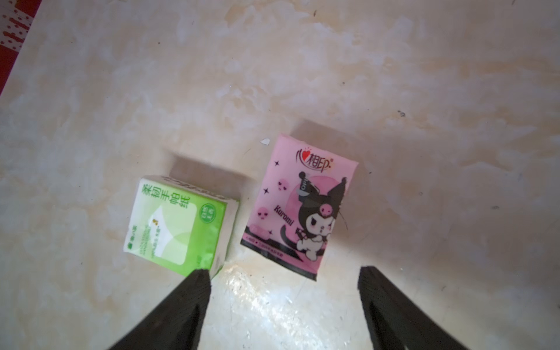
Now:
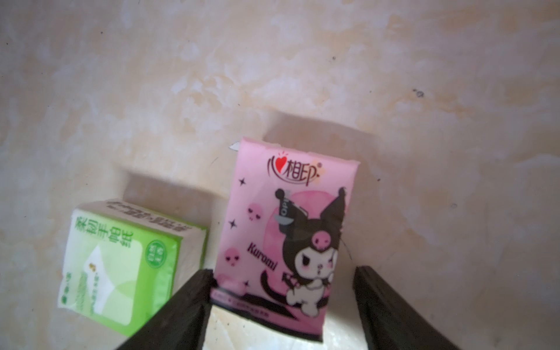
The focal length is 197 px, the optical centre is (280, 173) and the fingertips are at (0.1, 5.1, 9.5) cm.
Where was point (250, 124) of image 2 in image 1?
[278, 126]
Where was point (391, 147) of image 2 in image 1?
[380, 150]
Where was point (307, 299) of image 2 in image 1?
[311, 248]
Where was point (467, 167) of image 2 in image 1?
[431, 168]
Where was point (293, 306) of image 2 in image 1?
[300, 251]
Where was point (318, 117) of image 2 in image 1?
[329, 125]
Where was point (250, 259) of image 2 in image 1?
[275, 216]
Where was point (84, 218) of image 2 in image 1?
[150, 185]
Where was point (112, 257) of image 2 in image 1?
[172, 214]
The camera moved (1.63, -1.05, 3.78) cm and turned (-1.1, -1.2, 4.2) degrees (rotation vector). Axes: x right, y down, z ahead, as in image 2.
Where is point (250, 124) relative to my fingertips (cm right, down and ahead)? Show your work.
In image 1: (278, 126)
Lens distortion: small
With the camera's turn undone = (278, 126) rotated by (1.1, 1.2, -4.2) degrees = (279, 122)
Shift in x = 279 - 250 = 29 px
Pixels from centre = 279 - 280 = -1 px
Depth = (focal length * move right - pixels from centre * move ahead) / shift = (197 * 1.63 - (-1) * 3.78) / 29 = (321.11 - (-3.78)) / 29 = 324.89 / 29 = 11.2 cm
Right of the camera: about -1.7 cm
Down from the camera: about -2.6 cm
From the fingertips = (right, down, depth) - fingertips = (-1.7, -2.6, 11.2) - (0.1, 5.1, 9.5) = (-1.8, -7.7, 1.7) cm
Between the fingers? no
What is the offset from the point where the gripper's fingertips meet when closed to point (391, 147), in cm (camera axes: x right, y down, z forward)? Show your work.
In image 1: (380, 150)
Lens distortion: small
With the camera's turn undone = (380, 150) rotated by (1.1, 1.2, -4.2) degrees = (383, 138)
Shift in y = 138 - 147 = -9 px, too small to triangulate
Depth: about 9.7 cm
Right of the camera = (x - centre x) * depth / focal length = (391 - 280) * 9.7 / 197 = 5.5 cm
Down from the camera = (y - centre y) * depth / focal length = (147 - 173) * 9.7 / 197 = -1.3 cm
From the fingertips = (right, down, depth) - fingertips = (5.5, -1.3, 9.7) - (0.1, 5.1, 9.5) = (5.4, -6.4, 0.2) cm
Between the fingers? no
